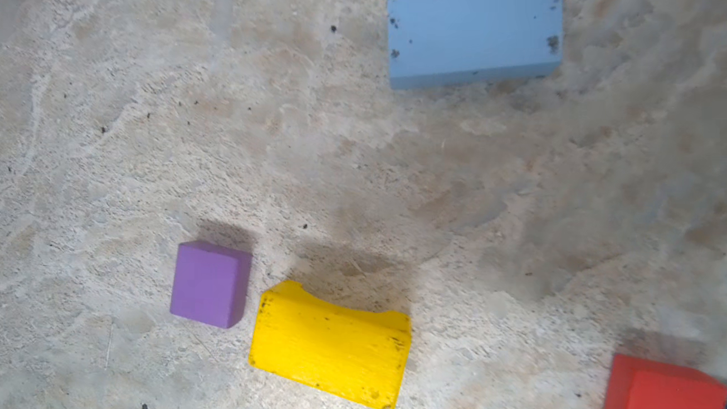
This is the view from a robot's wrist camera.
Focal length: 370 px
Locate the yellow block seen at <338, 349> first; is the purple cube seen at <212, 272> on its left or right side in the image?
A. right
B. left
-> B
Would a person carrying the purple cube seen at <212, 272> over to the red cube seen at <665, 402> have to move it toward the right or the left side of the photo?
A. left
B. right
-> B
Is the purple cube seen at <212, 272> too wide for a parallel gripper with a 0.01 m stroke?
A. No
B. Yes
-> B
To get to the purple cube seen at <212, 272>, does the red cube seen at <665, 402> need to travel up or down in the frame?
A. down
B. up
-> B
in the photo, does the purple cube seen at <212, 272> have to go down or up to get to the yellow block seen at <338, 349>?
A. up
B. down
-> B
